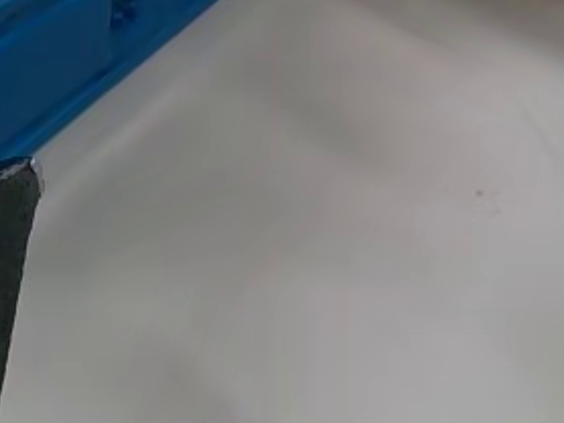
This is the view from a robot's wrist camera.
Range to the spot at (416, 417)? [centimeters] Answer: 15.5
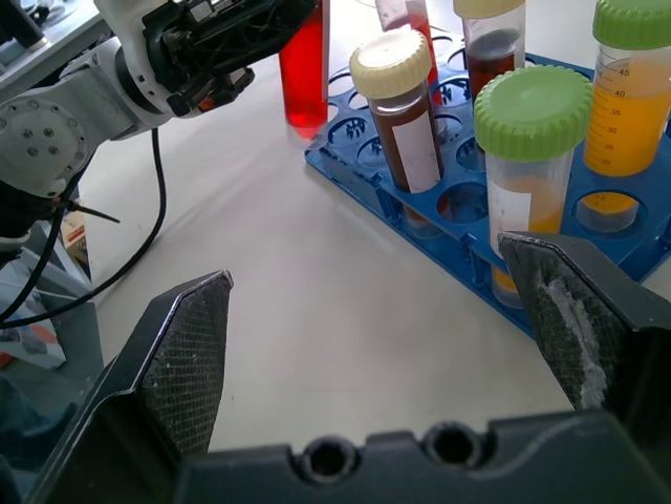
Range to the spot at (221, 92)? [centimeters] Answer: 24.8
